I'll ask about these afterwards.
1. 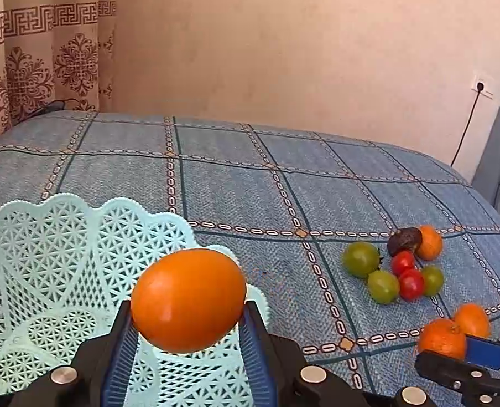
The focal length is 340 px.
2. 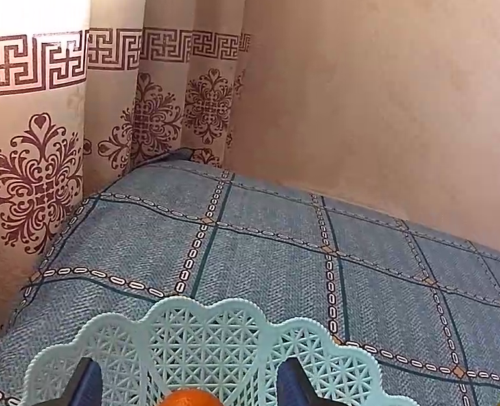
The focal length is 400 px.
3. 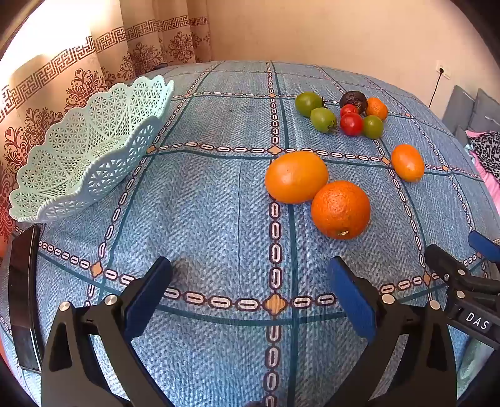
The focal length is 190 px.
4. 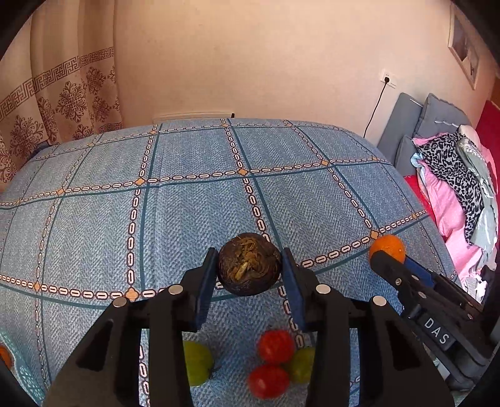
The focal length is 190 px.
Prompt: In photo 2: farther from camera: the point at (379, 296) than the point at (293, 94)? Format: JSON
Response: {"estimate": false}

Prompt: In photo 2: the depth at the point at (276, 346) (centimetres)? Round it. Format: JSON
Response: {"estimate_cm": 23}

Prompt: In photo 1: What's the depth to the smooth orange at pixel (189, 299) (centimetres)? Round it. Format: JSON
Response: {"estimate_cm": 10}

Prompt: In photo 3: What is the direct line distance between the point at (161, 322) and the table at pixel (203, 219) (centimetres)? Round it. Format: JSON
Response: {"estimate_cm": 8}

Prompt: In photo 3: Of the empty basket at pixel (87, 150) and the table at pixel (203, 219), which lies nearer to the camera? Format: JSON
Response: {"estimate": "table"}

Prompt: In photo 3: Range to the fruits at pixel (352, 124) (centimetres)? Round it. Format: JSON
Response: {"estimate_cm": 17}

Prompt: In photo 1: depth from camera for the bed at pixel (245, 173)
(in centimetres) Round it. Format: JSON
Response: {"estimate_cm": 41}

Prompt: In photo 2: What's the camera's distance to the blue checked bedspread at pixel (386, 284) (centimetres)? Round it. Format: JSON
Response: {"estimate_cm": 38}

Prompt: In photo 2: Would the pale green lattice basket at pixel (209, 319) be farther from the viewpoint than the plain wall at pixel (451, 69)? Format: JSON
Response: {"estimate": false}

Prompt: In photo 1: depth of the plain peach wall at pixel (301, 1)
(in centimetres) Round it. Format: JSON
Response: {"estimate_cm": 98}

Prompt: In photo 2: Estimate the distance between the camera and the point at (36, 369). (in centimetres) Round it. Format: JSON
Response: {"estimate_cm": 15}

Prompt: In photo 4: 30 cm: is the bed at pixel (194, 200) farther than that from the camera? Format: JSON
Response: {"estimate": false}

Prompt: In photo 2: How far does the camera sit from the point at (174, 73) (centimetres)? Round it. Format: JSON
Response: {"estimate_cm": 56}

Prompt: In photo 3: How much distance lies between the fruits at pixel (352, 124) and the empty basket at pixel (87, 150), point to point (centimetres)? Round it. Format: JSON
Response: {"estimate_cm": 33}

